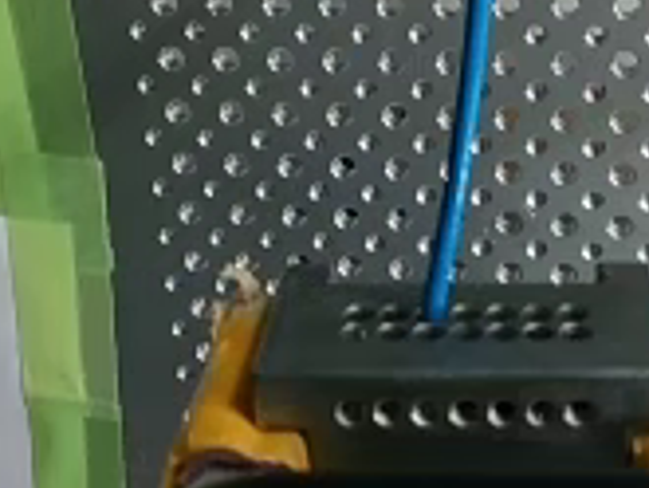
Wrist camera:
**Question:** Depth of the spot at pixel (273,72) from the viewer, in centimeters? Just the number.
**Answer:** 41.9

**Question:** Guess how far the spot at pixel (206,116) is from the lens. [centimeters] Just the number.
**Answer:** 43.2

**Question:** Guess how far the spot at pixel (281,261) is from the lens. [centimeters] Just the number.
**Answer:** 45.1

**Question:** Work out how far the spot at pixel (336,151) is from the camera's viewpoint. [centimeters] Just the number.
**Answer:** 42.7

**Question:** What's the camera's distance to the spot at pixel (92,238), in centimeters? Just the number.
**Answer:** 46.6

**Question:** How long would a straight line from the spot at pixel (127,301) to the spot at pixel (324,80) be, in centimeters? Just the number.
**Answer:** 12.5

